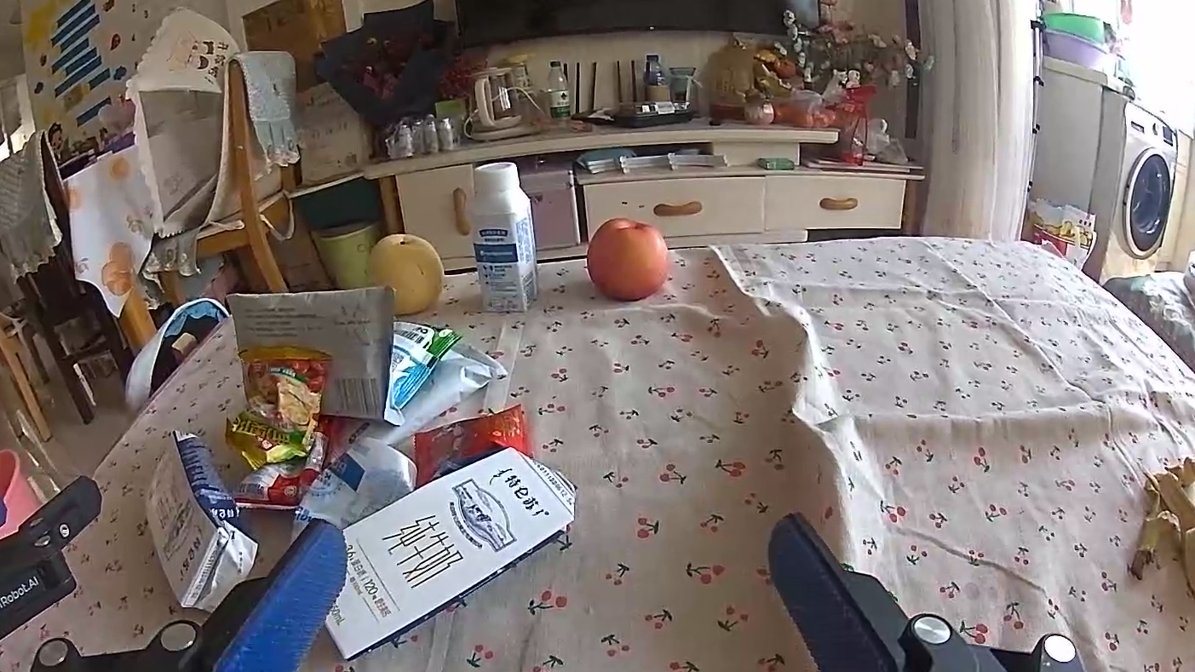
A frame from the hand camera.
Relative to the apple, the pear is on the left in the image.
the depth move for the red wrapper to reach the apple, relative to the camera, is farther
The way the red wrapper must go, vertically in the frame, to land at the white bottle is up.
